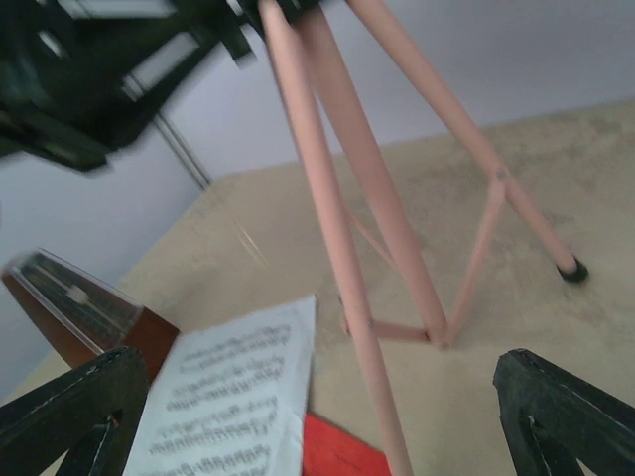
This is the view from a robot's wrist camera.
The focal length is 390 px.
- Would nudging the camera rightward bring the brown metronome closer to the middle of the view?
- No.
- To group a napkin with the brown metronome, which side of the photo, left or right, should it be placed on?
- Left.
